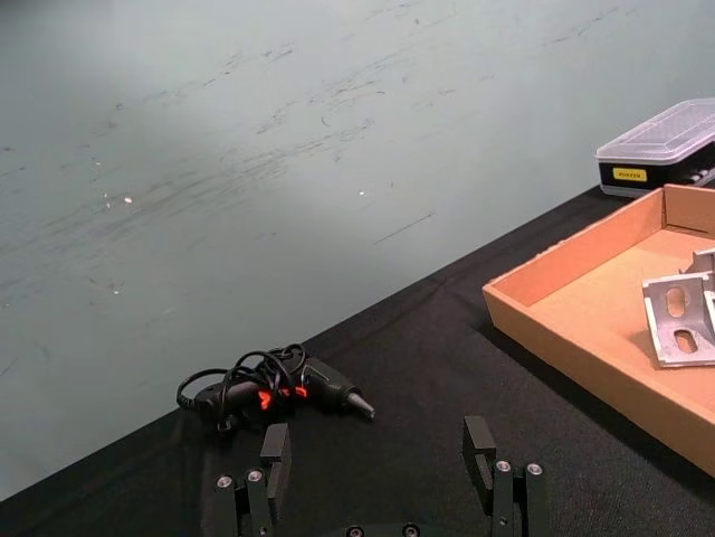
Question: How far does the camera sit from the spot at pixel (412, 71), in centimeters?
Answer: 68.3 centimeters.

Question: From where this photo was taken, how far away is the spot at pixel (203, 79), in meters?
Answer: 0.600 meters.

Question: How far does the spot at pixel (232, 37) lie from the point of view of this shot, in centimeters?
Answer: 59.5 centimeters.

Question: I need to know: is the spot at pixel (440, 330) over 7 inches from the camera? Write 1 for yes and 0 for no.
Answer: 1

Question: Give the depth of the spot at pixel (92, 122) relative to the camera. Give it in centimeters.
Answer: 57.5 centimeters.

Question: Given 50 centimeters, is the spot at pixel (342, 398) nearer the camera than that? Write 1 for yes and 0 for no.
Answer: 1

